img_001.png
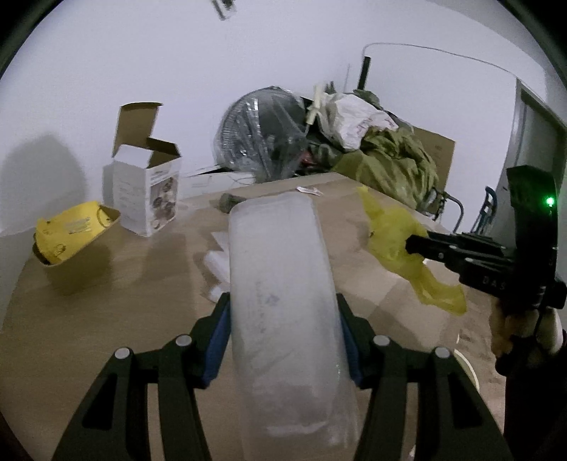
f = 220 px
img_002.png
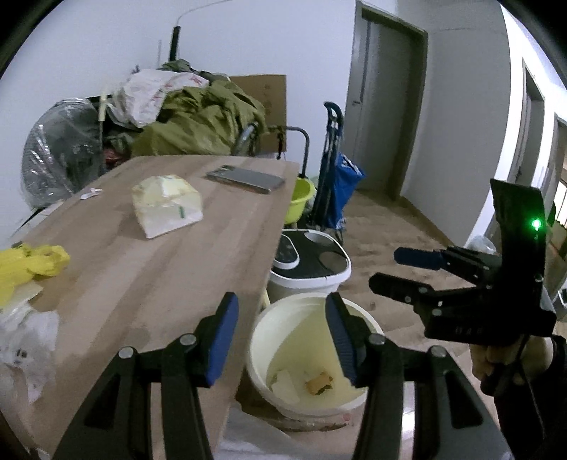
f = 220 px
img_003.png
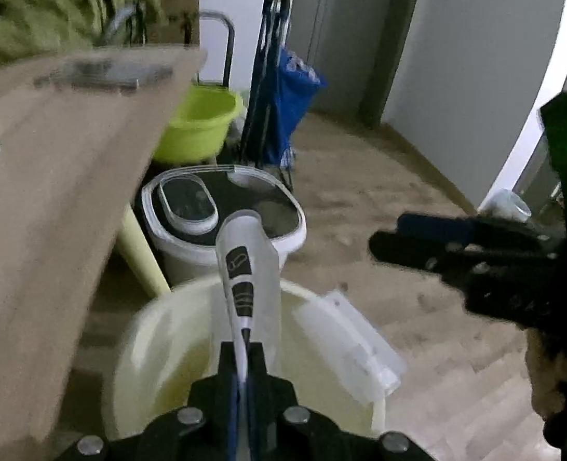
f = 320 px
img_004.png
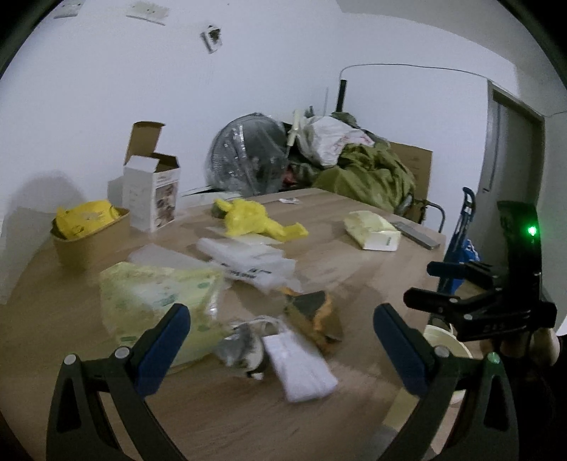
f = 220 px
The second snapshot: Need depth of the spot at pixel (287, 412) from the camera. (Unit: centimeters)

22 cm.

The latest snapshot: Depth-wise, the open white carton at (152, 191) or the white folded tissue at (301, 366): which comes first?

The white folded tissue.

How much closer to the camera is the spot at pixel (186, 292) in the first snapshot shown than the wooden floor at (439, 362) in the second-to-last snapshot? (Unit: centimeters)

70 cm.

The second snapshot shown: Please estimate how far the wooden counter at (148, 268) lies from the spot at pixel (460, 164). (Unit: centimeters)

226 cm.

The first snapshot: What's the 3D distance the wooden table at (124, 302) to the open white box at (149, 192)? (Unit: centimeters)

17 cm.

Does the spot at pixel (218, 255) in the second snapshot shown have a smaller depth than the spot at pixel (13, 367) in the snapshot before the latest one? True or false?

False.

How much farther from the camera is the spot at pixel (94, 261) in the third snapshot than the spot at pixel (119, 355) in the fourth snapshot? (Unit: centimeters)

7 cm.

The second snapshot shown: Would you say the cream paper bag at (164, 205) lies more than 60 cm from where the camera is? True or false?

False.

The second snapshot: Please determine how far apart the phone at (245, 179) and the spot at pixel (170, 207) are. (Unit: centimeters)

19 cm.

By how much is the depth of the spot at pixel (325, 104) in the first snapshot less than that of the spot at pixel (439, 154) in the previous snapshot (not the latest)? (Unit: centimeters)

111 cm.

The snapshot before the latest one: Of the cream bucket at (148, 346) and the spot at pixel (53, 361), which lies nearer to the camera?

The spot at pixel (53, 361).

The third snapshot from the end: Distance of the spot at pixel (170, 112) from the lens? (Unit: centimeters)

69 cm.

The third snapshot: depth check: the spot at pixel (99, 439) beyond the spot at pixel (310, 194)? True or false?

False.

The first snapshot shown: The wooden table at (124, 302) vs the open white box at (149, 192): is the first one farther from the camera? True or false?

False.

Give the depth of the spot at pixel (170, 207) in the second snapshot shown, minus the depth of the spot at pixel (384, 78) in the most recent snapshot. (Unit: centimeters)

-124 cm.

